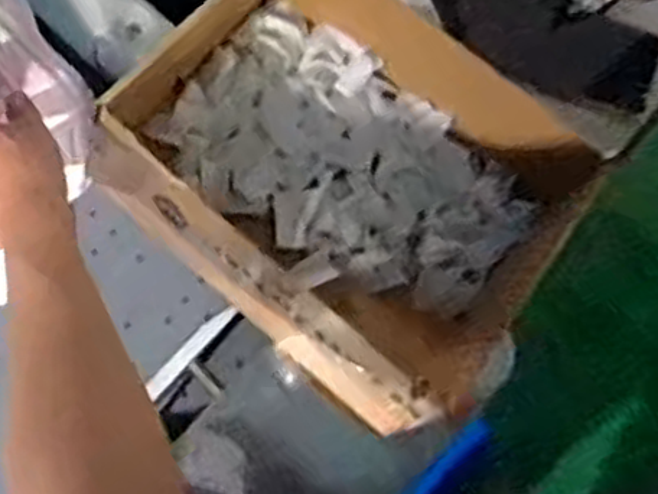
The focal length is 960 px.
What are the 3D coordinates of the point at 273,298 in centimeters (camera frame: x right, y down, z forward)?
(-4.2, 3.7, 71.4)

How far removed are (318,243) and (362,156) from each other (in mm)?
91

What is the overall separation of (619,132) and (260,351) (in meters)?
0.353

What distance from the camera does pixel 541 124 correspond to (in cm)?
79.8

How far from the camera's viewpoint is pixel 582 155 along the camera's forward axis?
0.798 m

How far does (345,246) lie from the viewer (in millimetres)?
797

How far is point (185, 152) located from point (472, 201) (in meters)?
0.245

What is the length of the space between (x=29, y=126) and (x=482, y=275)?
39.4cm

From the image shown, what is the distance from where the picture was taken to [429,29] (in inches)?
30.83

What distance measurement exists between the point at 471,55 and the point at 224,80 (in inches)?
8.00

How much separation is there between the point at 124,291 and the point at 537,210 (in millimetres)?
357

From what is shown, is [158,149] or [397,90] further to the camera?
[397,90]

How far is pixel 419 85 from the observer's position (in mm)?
833

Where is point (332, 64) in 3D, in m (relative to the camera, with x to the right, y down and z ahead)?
(0.004, -0.159, 0.838)

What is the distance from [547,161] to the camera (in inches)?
32.09

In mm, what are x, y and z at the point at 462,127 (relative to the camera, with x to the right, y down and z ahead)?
(110, -102, 835)

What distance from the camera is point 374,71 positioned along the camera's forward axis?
844 millimetres

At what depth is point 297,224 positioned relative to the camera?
2.607 ft

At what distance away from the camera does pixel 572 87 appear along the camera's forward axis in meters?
0.866
